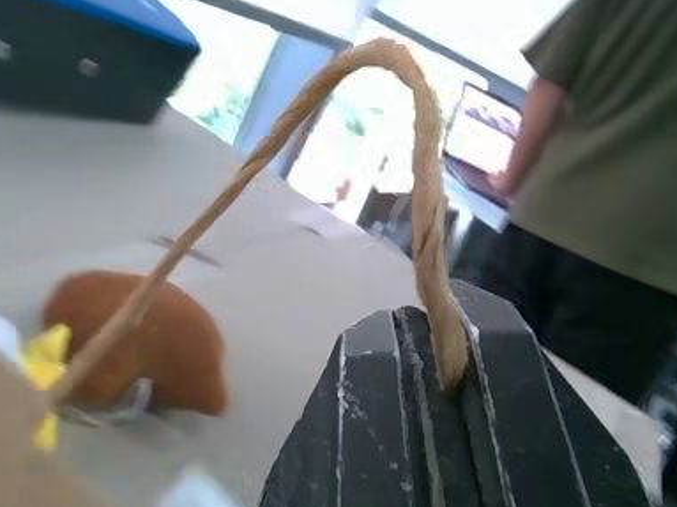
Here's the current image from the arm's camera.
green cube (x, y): not in frame
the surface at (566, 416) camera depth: 65 millimeters
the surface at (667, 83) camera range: 1065 millimeters
